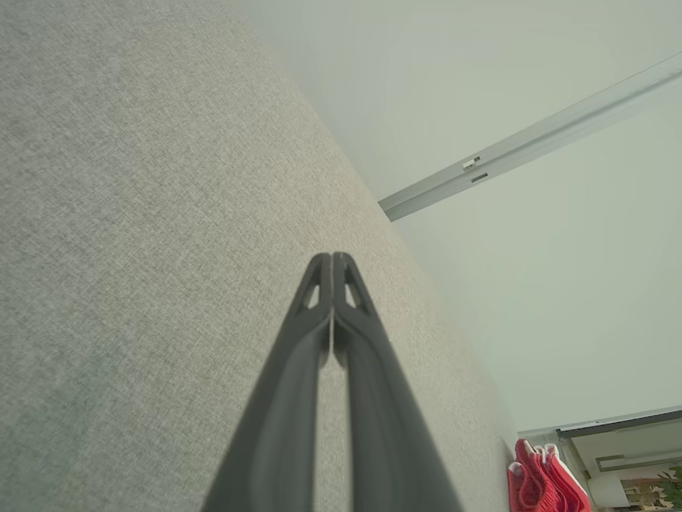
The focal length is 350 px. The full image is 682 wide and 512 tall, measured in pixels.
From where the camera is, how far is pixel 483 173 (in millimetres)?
715

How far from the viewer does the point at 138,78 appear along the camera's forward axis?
180 mm

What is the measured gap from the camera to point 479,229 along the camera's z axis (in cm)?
79.9

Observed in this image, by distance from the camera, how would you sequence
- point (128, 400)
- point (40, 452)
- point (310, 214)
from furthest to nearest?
point (310, 214)
point (128, 400)
point (40, 452)

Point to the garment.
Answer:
(541, 480)

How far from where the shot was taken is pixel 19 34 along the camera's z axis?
0.132 meters

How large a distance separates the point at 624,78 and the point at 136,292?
2.507 feet

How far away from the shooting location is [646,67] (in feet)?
1.805

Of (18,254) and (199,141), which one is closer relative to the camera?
(18,254)

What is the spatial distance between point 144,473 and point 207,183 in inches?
5.59

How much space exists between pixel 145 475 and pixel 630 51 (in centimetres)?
78.7

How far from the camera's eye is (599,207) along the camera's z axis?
0.704 m

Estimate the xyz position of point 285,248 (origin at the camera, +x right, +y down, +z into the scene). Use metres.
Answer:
(-0.038, -0.005, 0.235)

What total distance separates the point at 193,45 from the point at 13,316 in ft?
0.688

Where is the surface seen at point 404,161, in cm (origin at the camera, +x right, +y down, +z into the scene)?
(13.5, -20.1, 73.9)

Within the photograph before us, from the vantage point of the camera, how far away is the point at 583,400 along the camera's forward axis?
101.6 centimetres

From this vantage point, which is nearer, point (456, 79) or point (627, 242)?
point (456, 79)

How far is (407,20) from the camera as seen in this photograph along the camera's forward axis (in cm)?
56.1
